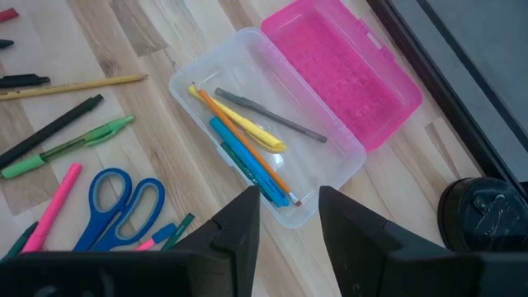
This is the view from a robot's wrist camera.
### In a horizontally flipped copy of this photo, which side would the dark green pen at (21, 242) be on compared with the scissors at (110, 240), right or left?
right

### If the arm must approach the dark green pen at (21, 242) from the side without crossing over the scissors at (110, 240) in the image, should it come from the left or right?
left

